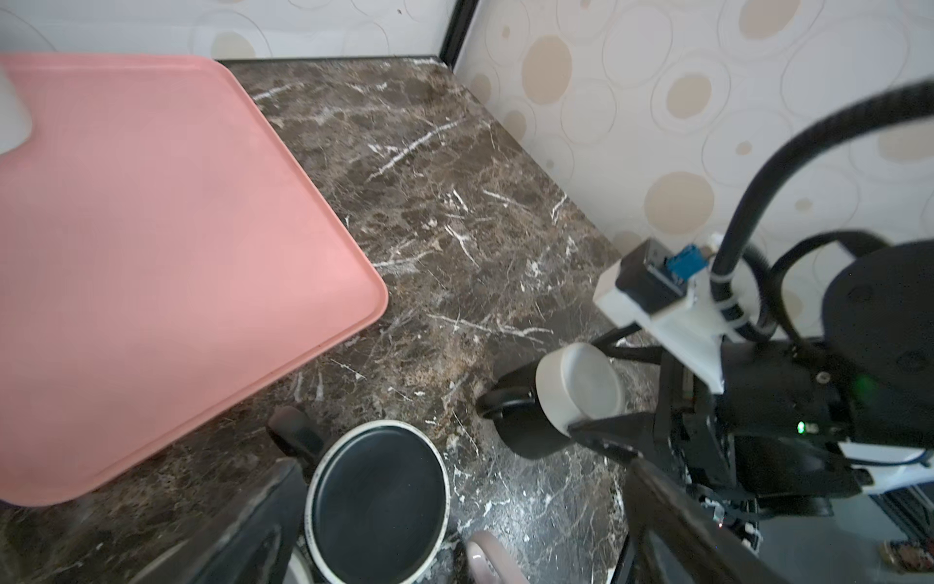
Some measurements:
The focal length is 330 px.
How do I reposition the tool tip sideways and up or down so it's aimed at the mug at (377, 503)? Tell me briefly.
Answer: Go 4.6 centimetres left and 9.1 centimetres down.
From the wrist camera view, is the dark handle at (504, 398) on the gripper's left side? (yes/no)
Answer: no
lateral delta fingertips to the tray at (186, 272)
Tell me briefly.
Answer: Roughly 23.4 centimetres left.
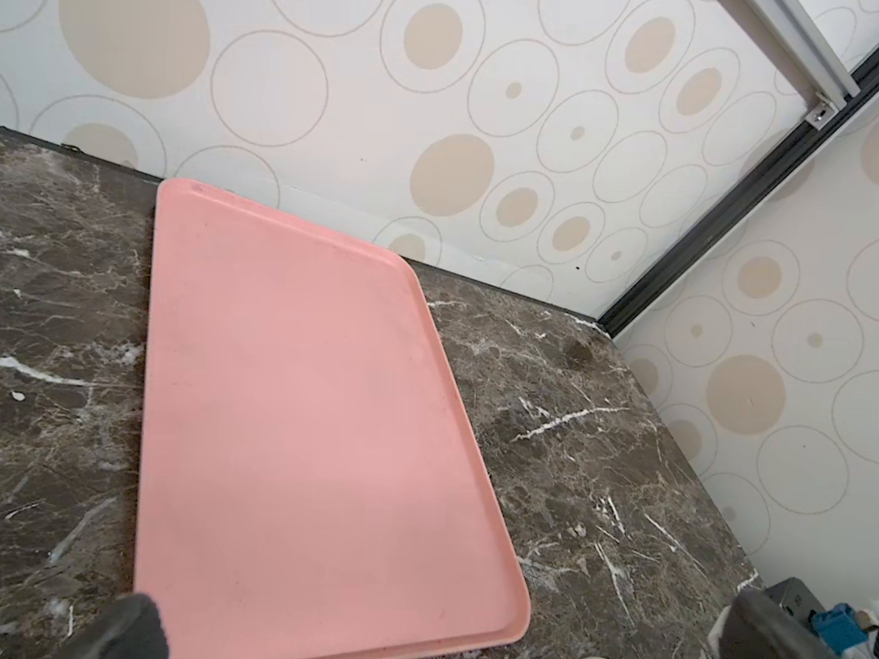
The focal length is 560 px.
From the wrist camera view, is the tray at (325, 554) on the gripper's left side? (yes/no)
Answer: yes
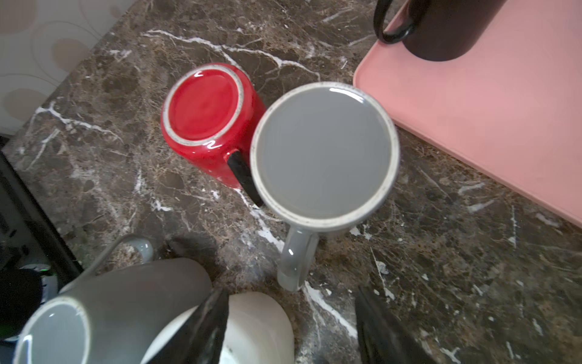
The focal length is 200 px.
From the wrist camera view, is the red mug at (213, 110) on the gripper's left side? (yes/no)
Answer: yes
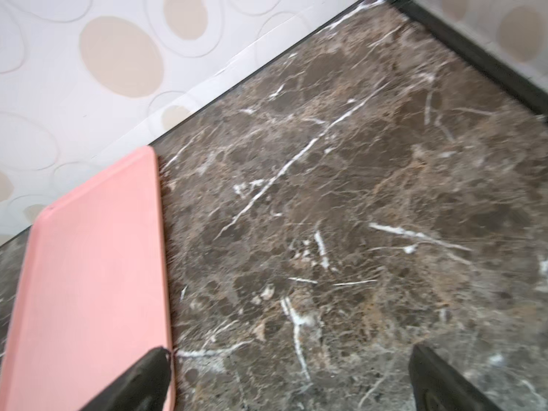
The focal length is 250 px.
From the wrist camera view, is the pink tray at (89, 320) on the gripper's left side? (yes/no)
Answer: yes
